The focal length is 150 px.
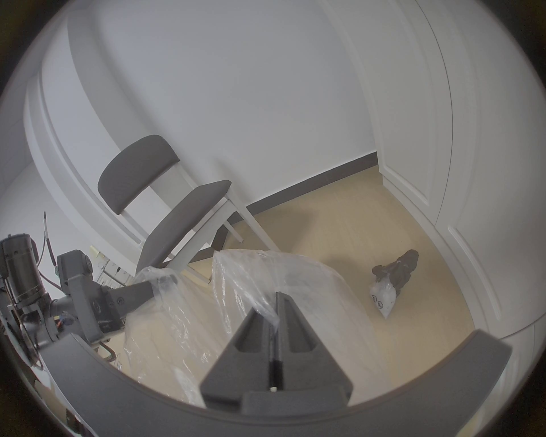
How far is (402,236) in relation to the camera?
44.7cm

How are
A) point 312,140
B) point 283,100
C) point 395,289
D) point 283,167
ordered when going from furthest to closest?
point 283,167 → point 312,140 → point 283,100 → point 395,289

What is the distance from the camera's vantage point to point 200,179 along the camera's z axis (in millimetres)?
906

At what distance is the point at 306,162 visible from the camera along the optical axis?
823 mm

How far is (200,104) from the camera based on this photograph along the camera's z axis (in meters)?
0.607

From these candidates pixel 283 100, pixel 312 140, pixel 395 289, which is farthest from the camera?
pixel 312 140

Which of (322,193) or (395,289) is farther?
(322,193)

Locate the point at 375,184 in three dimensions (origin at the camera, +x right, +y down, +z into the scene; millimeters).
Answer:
(561, -187, 695)

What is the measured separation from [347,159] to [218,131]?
76.0cm

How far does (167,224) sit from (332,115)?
2.937 feet

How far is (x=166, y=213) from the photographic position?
28.63 inches

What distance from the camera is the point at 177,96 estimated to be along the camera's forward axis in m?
0.563

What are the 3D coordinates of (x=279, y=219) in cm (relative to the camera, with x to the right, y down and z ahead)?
(3.9, 0.4, 90.1)

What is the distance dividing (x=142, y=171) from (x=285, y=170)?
74.6 cm

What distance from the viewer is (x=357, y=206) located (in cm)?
66.7

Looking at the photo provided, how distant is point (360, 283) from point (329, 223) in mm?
324

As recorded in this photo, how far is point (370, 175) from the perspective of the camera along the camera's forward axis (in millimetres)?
764

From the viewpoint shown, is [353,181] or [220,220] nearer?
[220,220]

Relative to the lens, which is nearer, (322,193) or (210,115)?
(210,115)

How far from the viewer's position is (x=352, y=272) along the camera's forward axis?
0.471m

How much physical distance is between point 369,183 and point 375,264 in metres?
0.485

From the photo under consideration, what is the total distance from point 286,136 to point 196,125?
1.663ft

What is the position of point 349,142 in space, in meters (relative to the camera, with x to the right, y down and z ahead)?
(0.433, -0.432, 0.728)
